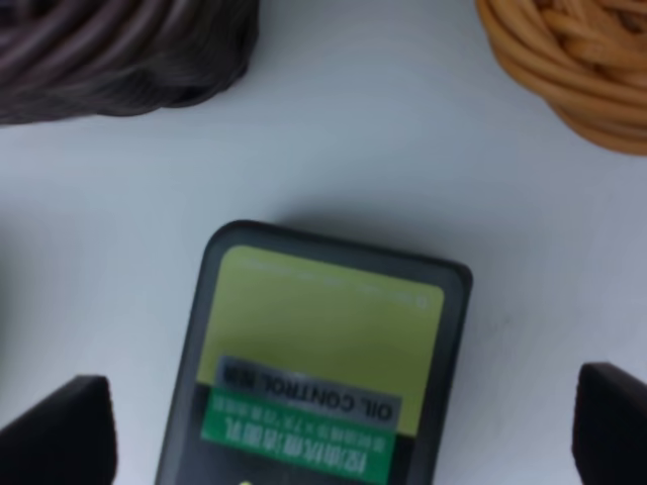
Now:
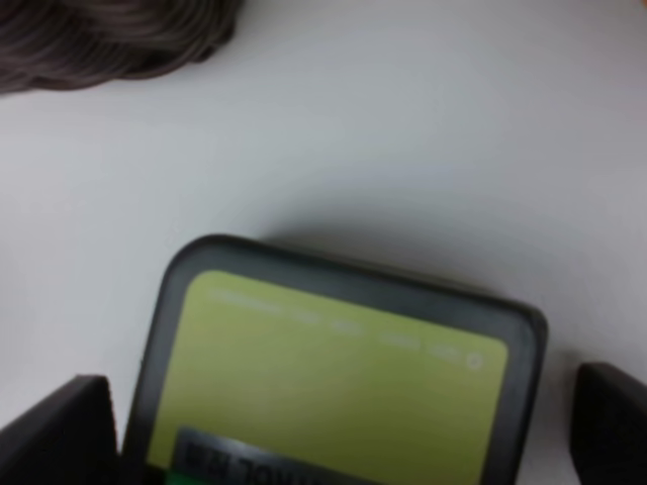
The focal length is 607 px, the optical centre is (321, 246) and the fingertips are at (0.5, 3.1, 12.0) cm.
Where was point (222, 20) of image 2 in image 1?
[242, 60]
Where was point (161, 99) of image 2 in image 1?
[197, 120]
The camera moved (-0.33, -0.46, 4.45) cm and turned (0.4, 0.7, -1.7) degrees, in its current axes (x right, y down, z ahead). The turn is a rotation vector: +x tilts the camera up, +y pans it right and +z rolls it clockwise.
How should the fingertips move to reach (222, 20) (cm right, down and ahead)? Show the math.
Match in image 1: (242, 60)
Lens distortion: small
Corrected for the turn = (242, 60) rotated by (-0.4, -0.7, 1.7) degrees = (240, 62)
Shift in y = 62 - 20 = 42 px
Pixels from centre = 62 - 246 = -184 px
Depth = (focal length × move down - pixels from centre × move ahead) / shift = (607 × (-0.46) - (-184) × 4.45) / 42 = (-279.22 - (-818.8)) / 42 = 539.58 / 42 = 12.8 cm
Right of the camera = (x - centre x) × depth / focal length = (222 - 321) × 12.8 / 607 = -2.1 cm
Down from the camera = (y - centre y) × depth / focal length = (20 - 246) × 12.8 / 607 = -4.8 cm
Offset = (right, down, depth) - fingertips = (-2.1, -4.8, 12.8) - (0.5, 3.1, 12.0) = (-2.6, -7.9, 0.8) cm
Between the fingers? no
